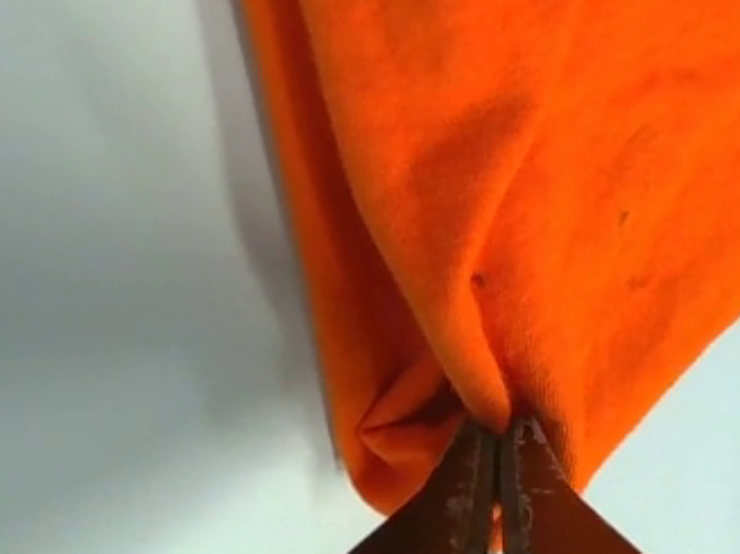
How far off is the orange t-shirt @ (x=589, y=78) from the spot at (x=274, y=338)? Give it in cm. 6.7 cm
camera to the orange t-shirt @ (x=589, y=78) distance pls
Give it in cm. 14.6 cm
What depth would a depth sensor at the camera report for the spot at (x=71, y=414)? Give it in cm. 12.2 cm
